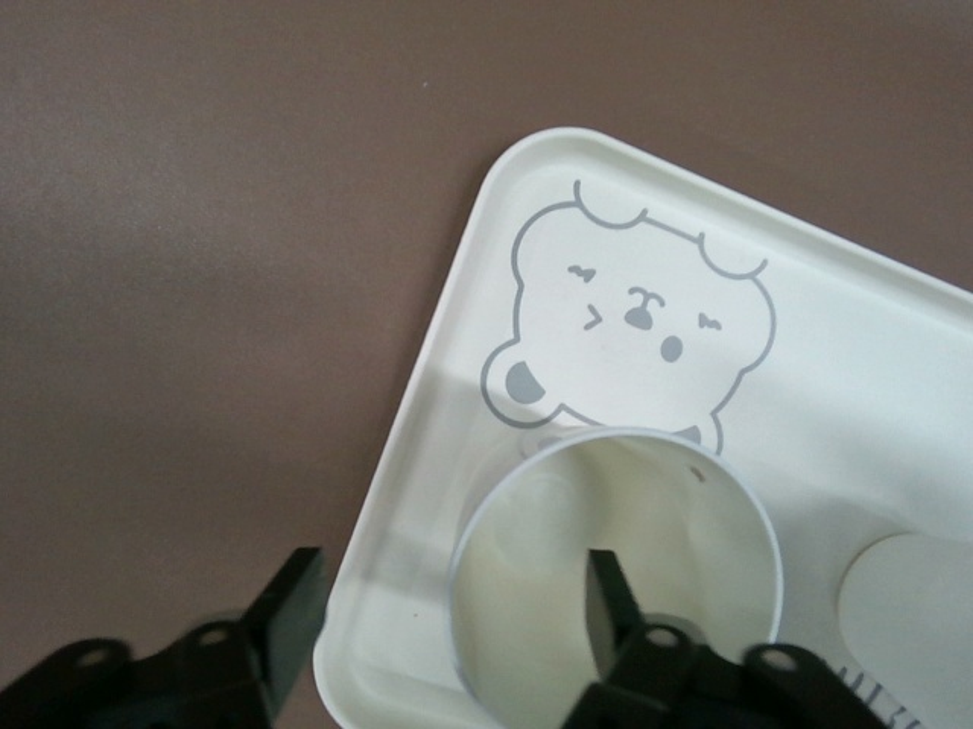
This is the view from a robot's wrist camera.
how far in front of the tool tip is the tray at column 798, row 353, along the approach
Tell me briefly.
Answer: The tray: 6 cm.
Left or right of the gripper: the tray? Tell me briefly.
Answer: Going by the photo, right.
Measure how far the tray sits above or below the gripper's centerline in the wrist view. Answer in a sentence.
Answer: That's 6 cm up, gripper frame.
